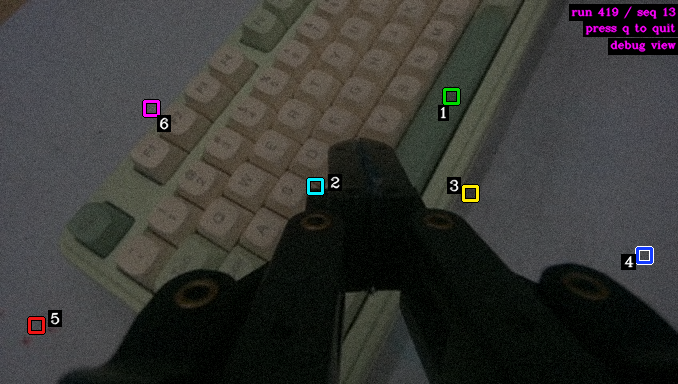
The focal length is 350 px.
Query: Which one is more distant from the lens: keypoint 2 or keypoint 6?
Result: Keypoint 6.
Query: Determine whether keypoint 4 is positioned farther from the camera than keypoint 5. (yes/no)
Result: No.
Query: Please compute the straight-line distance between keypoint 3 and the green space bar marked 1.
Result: 4.5 centimeters.
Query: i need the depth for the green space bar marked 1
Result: 15.1 centimeters.
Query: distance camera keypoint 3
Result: 16.1 centimeters.
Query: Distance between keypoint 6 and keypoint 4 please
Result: 26.6 centimeters.
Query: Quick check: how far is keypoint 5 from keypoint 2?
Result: 15.5 centimeters.
